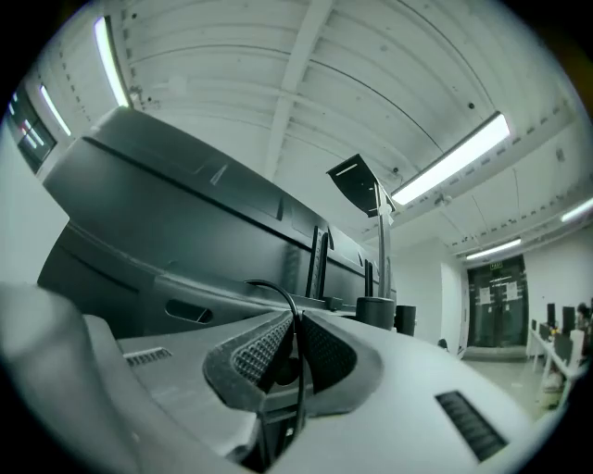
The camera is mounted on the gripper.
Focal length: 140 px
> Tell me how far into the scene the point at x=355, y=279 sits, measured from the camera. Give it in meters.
0.374 metres
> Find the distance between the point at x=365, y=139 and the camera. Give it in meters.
1.089 metres
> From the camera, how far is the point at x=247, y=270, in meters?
0.196 metres
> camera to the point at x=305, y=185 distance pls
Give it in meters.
1.903 metres
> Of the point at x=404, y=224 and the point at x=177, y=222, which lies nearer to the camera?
the point at x=177, y=222
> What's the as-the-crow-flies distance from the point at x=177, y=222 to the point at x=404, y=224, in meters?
2.474 metres
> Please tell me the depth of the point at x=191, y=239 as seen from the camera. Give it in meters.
0.157 metres
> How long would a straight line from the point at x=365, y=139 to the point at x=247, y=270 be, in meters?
1.543 metres
